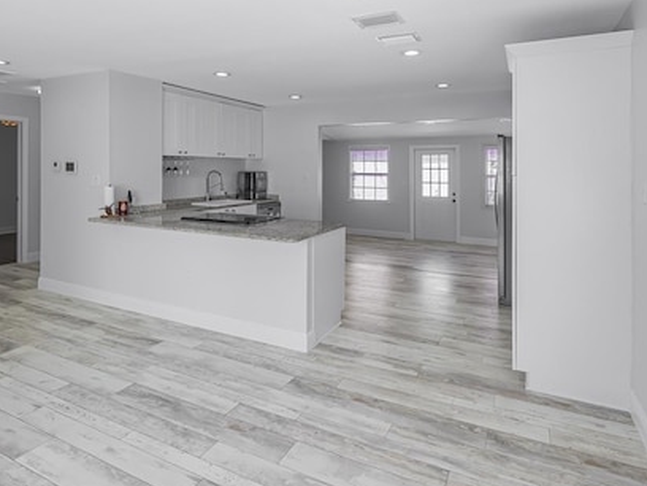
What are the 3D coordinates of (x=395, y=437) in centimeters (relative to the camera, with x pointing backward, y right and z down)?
(-244, 37, 99)

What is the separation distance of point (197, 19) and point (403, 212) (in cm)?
714

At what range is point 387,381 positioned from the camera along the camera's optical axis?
121 inches

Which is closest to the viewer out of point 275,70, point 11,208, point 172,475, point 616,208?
point 172,475

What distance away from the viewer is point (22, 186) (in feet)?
20.9

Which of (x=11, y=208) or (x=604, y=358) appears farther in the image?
(x=11, y=208)

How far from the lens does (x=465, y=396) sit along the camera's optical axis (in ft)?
9.45

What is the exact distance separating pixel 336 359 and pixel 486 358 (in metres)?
1.10

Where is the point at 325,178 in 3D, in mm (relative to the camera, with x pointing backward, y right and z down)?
(-10401, 56, -1485)

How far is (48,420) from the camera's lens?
8.48 ft

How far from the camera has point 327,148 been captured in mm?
10178

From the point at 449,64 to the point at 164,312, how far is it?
3.51 metres

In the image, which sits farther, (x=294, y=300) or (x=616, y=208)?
(x=294, y=300)

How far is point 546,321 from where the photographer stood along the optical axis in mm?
2860

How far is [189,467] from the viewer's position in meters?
2.20

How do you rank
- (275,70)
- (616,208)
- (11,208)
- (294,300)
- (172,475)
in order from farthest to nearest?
(11,208) > (275,70) > (294,300) > (616,208) > (172,475)

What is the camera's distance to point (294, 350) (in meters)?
3.60

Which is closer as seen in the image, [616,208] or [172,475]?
[172,475]

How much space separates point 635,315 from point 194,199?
211 inches

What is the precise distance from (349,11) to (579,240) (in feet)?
6.49

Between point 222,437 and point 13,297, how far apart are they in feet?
12.3

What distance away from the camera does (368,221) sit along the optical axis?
10.1m

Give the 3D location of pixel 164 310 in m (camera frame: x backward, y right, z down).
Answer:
(-4.32, -1.47, 0.61)
